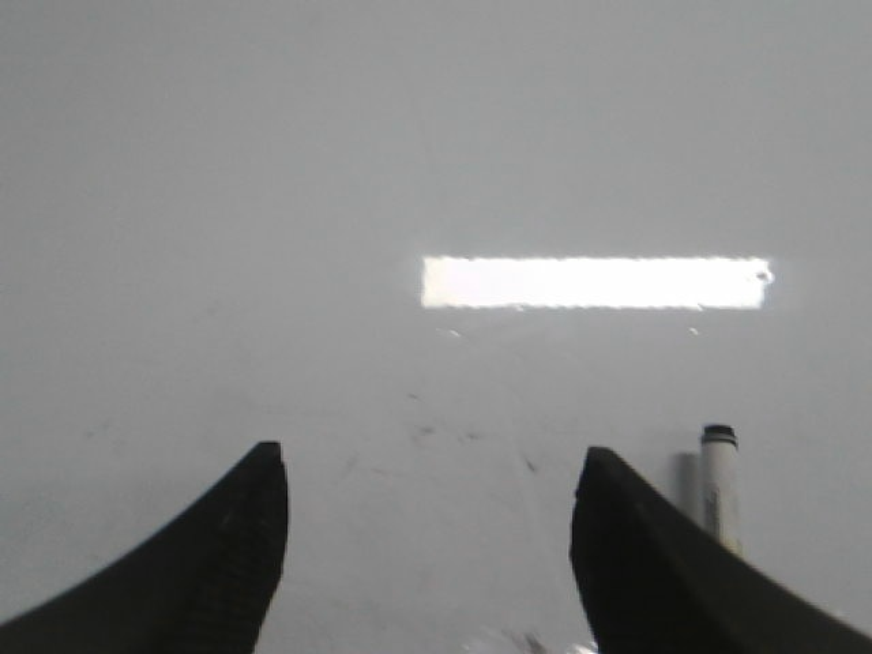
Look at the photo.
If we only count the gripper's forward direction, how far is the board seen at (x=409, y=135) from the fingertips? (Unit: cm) The board seen at (x=409, y=135): 28 cm.
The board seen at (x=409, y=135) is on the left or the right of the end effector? Looks like left.
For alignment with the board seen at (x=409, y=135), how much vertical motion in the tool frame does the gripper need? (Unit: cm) I'd say 3 cm up.
